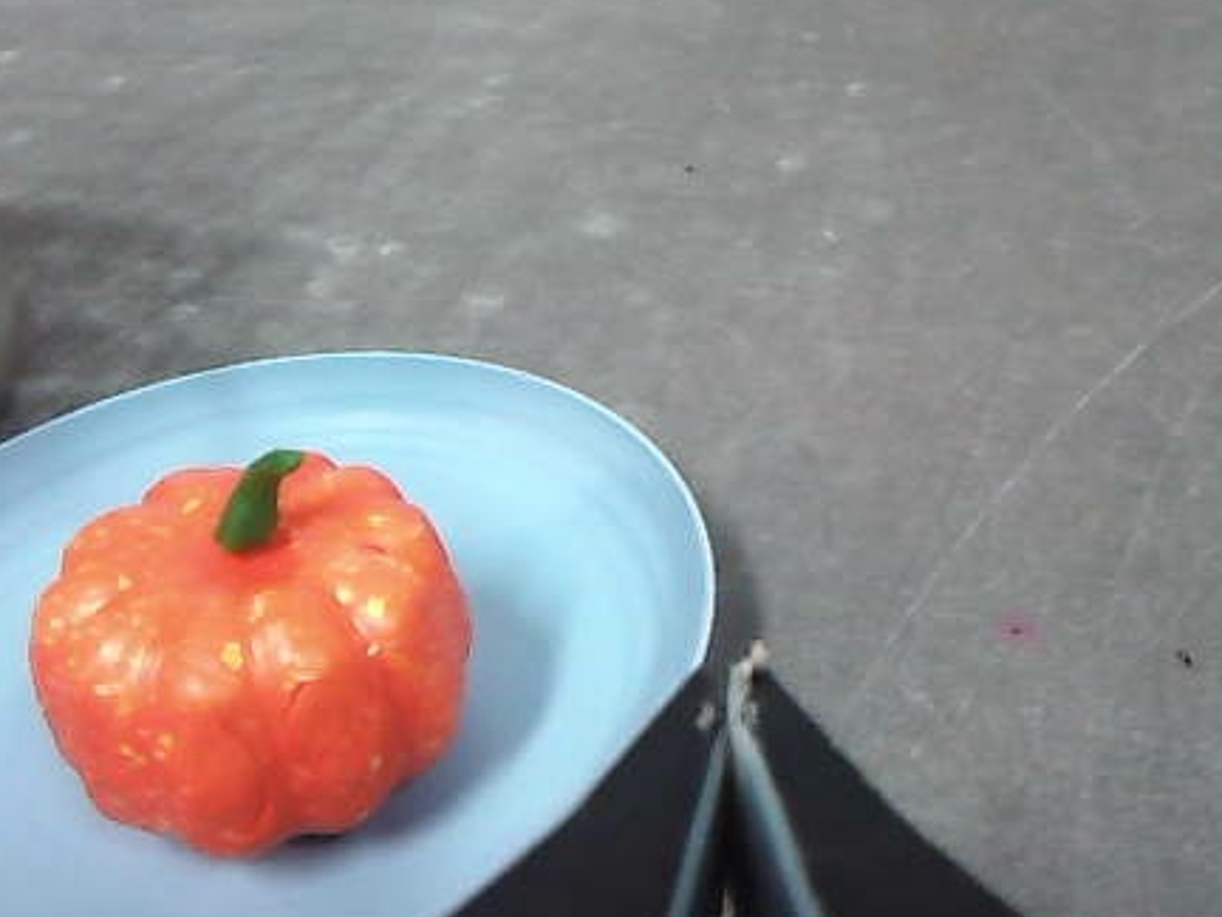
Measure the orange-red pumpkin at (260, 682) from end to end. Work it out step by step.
True span ≈ 7.6 cm
Opposite edges: (203, 469), (301, 833)
Apparent span = √((301 − 203)² + (833 − 469)²) = 377 px
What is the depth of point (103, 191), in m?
0.506
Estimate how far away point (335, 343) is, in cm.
41.0
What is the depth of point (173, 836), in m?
0.241
